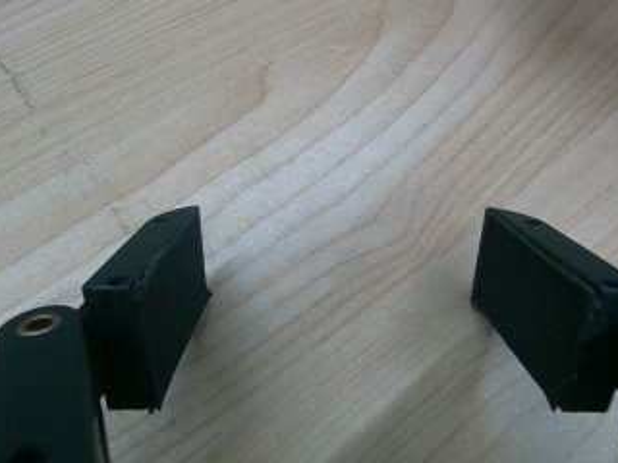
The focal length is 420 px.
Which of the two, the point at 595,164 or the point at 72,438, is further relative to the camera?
the point at 595,164

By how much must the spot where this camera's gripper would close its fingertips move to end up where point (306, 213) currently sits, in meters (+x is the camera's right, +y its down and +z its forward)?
(-0.010, -0.007, 0.005)

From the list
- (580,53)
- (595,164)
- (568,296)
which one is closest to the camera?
(568,296)

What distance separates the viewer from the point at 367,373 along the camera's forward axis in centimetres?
9.7

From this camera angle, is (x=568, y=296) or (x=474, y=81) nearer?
(x=568, y=296)

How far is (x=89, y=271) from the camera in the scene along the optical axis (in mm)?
108

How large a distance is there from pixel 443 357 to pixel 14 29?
18.1cm

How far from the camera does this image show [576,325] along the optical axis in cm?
6.7

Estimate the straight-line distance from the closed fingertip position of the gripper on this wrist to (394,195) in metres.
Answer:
0.021

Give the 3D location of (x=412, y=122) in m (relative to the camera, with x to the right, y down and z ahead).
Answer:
(0.032, -0.034, 0.132)

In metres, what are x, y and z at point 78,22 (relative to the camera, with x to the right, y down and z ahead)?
(-0.085, -0.077, 0.153)

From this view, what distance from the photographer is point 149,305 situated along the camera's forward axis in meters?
0.067

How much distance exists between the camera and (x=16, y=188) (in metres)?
0.120

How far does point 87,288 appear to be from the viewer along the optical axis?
63 mm

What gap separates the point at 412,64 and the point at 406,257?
7.3 centimetres

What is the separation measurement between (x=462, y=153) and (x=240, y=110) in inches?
2.76

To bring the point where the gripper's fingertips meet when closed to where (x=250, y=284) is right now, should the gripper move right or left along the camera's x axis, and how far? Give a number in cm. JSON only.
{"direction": "left", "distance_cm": 2.4}

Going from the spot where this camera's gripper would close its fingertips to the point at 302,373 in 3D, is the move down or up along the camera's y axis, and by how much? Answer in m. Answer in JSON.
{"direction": "down", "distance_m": 0.031}

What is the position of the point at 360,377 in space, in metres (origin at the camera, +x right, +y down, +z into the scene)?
(0.012, 0.034, 0.096)

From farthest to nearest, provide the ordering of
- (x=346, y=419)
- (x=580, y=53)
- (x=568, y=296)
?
(x=580, y=53) → (x=346, y=419) → (x=568, y=296)

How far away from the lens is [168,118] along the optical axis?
0.433 feet

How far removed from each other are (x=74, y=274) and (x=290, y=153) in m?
0.068

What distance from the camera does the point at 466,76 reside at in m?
0.141

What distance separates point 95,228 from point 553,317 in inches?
4.32

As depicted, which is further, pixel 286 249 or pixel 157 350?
pixel 286 249

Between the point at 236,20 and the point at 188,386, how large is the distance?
0.419ft

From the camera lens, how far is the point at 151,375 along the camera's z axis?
0.068 meters
